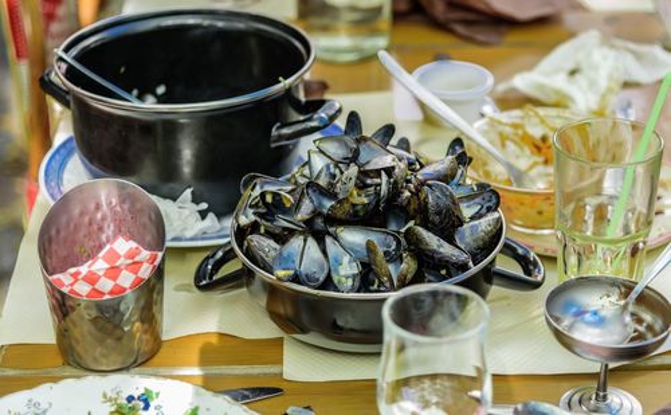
When sizing up the white plate near (74, 175) and the drinking glass near (604, 196), the larger one is the white plate.
The drinking glass near (604, 196) has a width of 0.071 metres.
Of the two, the metal bowl of mussels near (364, 237) and the white plate near (74, 175), the one nearest the camera is the metal bowl of mussels.
The span of the metal bowl of mussels near (364, 237) from edge to edge is 0.201 metres.
When the copper metal cup is compared to the black cooking pot near (348, 308), the one with the greater longest dimension is the black cooking pot.
